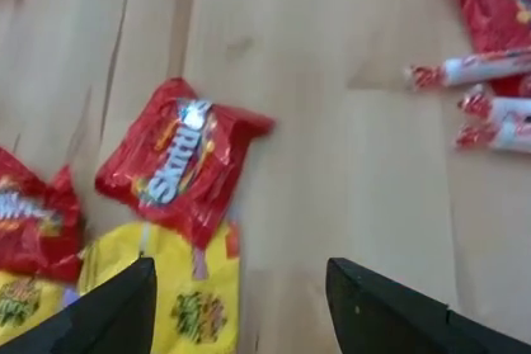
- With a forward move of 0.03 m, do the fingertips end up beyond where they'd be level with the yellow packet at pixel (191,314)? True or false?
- False.
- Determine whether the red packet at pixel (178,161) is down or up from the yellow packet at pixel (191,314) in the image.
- Up.
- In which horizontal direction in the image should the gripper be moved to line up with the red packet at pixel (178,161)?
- Left.
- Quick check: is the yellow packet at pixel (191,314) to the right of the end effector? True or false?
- False.
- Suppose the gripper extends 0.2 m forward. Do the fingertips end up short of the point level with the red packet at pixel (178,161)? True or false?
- False.
